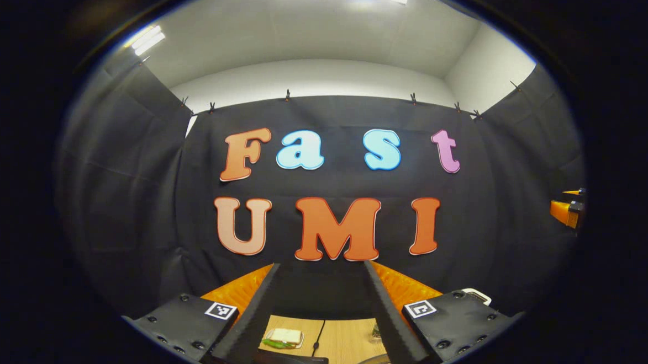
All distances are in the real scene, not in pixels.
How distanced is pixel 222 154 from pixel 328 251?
2.186 ft

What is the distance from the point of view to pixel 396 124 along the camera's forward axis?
0.694 metres

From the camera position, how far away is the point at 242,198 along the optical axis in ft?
2.169

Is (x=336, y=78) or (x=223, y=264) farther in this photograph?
(x=336, y=78)

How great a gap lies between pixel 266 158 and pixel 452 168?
810 millimetres

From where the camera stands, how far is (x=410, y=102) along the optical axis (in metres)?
0.731

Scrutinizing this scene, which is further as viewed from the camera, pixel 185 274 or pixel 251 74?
pixel 251 74

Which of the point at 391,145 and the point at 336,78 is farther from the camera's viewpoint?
the point at 336,78

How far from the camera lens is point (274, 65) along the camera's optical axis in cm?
135.1

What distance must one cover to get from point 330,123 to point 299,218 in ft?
1.485

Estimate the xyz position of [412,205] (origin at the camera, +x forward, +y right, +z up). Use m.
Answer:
(0.634, 0.352, -0.103)

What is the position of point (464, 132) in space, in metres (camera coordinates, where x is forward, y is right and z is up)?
(0.685, 0.752, 0.306)

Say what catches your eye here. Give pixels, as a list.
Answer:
- cable (319, 334)
- light wooden table (347, 338)

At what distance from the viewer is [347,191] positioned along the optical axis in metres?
0.646

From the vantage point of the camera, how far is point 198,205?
679mm

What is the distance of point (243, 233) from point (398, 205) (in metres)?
0.632

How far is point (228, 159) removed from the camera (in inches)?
27.37

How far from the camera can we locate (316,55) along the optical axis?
1378mm
